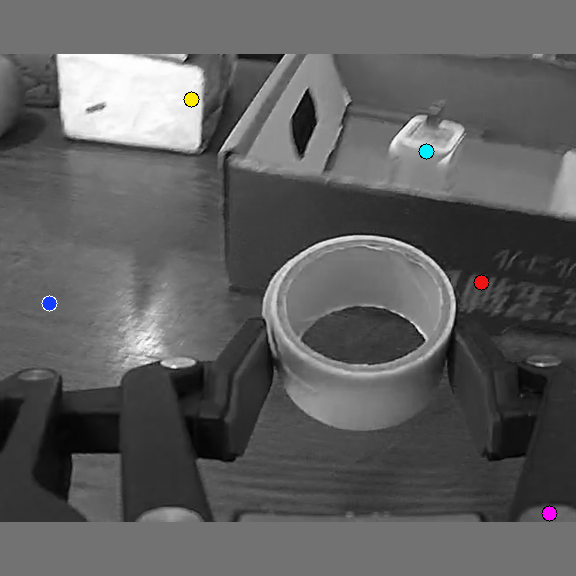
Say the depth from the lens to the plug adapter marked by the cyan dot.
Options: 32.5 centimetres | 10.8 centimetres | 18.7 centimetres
32.5 centimetres
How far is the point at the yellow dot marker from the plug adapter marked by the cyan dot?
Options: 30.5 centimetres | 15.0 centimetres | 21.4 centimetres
15.0 centimetres
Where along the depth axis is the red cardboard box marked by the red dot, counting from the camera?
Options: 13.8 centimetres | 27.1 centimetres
27.1 centimetres
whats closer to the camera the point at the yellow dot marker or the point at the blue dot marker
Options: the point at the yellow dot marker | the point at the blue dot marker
the point at the blue dot marker
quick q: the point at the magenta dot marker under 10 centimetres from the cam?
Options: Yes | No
Yes
